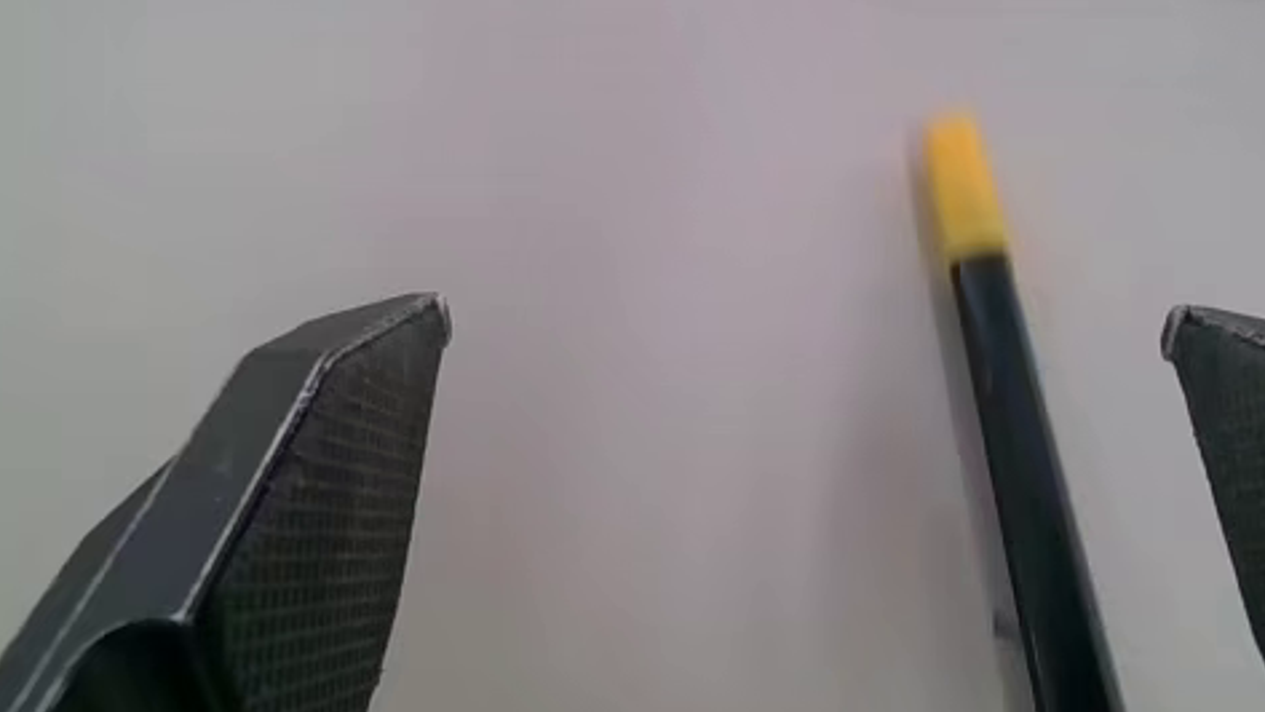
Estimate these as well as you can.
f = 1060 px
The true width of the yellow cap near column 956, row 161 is 1.2 cm.
